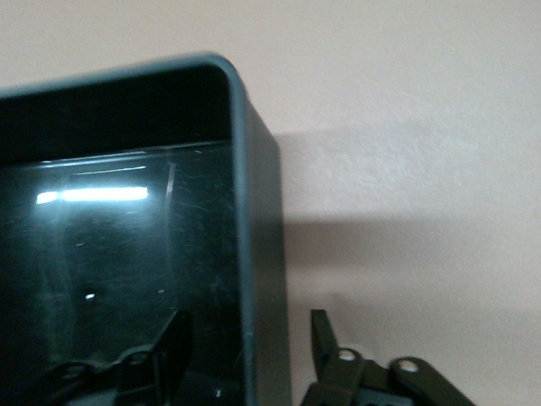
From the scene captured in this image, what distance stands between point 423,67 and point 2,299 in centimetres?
36.6

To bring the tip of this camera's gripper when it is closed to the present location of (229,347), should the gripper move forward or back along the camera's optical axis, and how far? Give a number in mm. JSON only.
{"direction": "forward", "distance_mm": 62}

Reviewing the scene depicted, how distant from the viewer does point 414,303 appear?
0.648 ft

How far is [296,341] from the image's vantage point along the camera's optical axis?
217 mm

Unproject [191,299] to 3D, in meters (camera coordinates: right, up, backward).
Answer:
(-0.058, -0.068, -0.232)

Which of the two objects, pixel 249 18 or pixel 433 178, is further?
pixel 249 18

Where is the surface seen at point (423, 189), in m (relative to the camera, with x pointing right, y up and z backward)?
(0.091, 0.009, -0.196)

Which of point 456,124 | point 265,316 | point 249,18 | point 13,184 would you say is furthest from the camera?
point 13,184

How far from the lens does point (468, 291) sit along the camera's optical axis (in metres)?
0.190

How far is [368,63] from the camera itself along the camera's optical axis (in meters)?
0.202

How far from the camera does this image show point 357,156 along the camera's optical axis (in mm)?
204

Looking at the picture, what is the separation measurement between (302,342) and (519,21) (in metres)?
0.230

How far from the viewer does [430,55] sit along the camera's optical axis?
0.193m

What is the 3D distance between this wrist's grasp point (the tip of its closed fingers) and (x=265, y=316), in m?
0.027

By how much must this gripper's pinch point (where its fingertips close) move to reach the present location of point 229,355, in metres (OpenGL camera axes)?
(-0.019, -0.045, -0.062)

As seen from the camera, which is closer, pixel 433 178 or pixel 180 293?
pixel 433 178

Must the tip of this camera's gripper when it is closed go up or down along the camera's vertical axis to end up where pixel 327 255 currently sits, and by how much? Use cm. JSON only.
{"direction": "up", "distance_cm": 2.7}

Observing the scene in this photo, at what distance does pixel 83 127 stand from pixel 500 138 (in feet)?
0.759

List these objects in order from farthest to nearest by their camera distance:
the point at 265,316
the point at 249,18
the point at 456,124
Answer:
the point at 249,18 > the point at 456,124 > the point at 265,316

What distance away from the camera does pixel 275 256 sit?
0.179m

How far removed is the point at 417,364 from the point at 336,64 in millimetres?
174

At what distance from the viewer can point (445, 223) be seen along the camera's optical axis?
0.633 ft

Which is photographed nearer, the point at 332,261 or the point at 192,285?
the point at 332,261

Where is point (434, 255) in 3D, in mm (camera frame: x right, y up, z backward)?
(97, -31, -195)

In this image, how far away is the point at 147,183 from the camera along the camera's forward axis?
239 millimetres

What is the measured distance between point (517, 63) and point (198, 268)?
233mm
